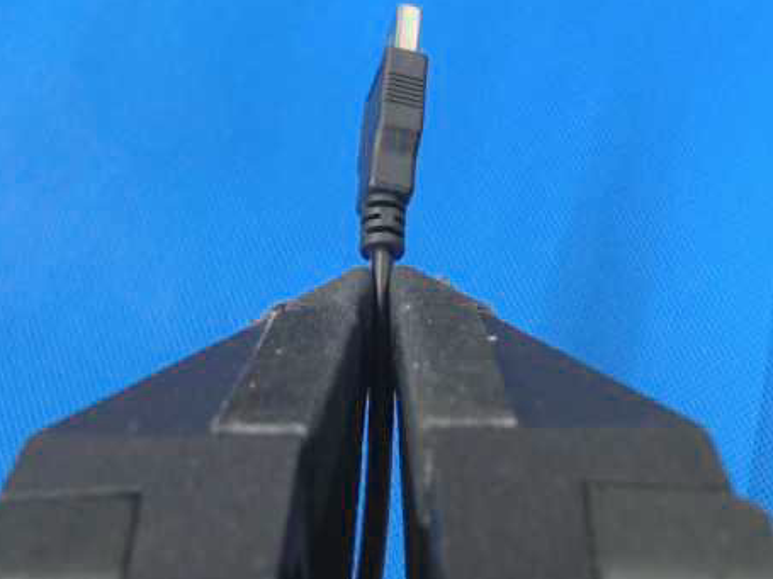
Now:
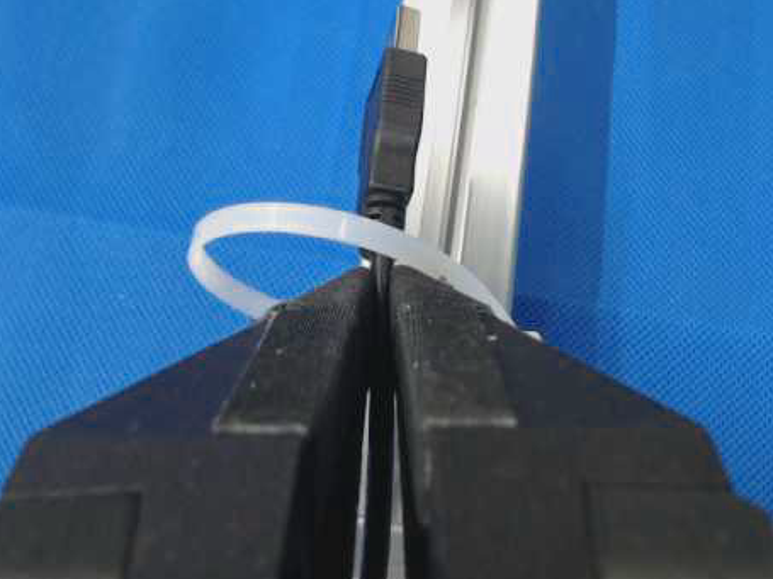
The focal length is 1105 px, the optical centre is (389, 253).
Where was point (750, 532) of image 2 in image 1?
on the gripper
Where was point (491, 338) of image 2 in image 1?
on the gripper
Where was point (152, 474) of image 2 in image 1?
on the gripper
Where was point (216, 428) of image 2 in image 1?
on the gripper
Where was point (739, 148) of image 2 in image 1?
out of view
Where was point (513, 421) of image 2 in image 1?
on the gripper
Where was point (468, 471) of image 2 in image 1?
on the gripper
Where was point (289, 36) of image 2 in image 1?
out of view
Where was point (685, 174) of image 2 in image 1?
out of view
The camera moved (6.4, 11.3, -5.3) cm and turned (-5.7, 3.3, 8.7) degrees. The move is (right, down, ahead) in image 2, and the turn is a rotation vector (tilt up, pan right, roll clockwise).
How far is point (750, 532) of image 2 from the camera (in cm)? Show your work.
Same point in image 1: it moves with the camera, so can't triangulate
Depth by eye ≈ 7.1 cm
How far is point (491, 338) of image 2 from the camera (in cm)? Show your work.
Same point in image 1: it moves with the camera, so can't triangulate
Depth by eye ≈ 11.4 cm
